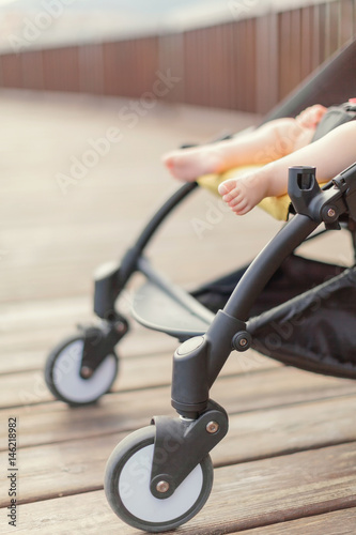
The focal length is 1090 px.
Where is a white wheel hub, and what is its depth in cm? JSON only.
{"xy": [144, 497], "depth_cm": 136.7}
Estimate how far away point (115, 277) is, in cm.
177.0
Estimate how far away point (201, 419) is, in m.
1.36
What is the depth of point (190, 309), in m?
1.62
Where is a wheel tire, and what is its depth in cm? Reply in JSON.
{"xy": [138, 486], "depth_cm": 136.4}
